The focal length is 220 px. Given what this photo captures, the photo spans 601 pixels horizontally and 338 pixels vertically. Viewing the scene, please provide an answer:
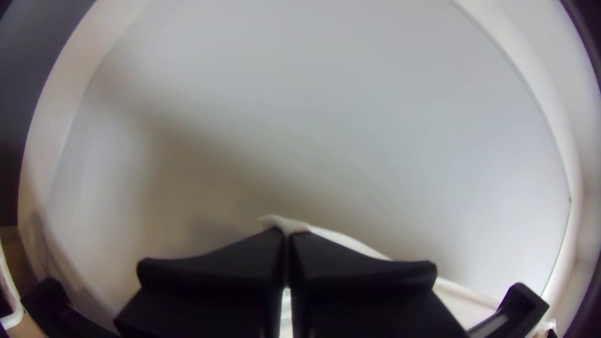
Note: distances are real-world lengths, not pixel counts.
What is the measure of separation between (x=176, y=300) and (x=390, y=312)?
1.83 inches

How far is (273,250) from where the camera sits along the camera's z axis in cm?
6.7

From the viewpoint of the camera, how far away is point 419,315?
3.2 cm

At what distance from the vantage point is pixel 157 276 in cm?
3.7

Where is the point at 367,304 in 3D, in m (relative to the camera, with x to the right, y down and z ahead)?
(0.018, 0.029, 0.039)

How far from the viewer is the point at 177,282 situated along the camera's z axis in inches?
1.47

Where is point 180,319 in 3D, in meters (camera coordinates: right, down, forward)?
(-0.021, 0.029, 0.032)

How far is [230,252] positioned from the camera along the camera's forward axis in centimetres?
6.2

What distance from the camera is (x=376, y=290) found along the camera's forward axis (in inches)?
1.51

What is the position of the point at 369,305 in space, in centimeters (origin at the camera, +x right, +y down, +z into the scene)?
(1.8, 2.9, 3.8)

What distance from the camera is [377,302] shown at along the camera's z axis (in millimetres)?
39

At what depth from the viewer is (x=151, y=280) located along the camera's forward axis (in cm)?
3.8

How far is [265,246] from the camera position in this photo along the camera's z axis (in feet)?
0.231
